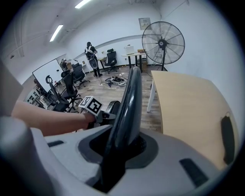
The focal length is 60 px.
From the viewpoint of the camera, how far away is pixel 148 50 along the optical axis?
886 millimetres

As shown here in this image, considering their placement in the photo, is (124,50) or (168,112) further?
(124,50)

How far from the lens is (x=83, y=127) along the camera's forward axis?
0.707ft

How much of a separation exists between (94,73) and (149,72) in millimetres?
2740

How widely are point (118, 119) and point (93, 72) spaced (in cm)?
459.0

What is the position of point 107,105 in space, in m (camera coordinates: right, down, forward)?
(-0.278, 0.168, 1.402)

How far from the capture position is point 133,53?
1.614 metres

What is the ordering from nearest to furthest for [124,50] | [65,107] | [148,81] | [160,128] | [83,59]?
[160,128] → [65,107] → [148,81] → [124,50] → [83,59]

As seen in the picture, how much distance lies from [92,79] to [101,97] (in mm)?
1716

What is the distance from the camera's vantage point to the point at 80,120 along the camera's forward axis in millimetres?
197

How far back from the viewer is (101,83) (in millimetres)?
2212

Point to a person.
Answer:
[91,51]

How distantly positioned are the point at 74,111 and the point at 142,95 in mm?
2029

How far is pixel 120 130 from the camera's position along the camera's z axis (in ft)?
0.220

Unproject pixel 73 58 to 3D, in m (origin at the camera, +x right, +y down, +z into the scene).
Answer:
(-3.511, -3.097, 3.287)

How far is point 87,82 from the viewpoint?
2790mm

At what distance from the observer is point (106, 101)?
58.72 inches

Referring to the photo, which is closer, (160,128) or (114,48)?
(160,128)
